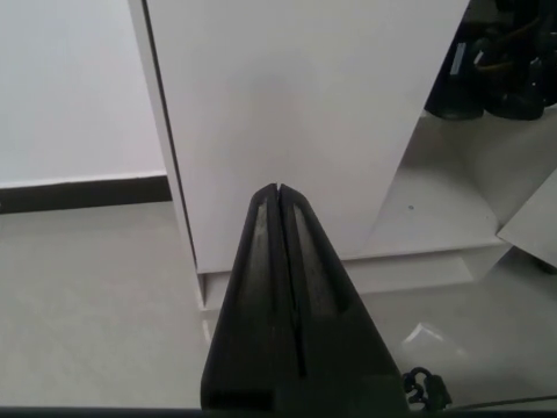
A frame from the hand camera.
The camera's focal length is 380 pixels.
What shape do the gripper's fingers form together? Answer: A wedge, narrowing toward the tip
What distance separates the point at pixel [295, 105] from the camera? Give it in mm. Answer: 297 millimeters
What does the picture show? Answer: A dark gripper points toward a white cabinet on a pale, shiny floor, with dark items on an open shelf at the upper right.
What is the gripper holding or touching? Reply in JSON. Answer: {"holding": null, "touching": null}
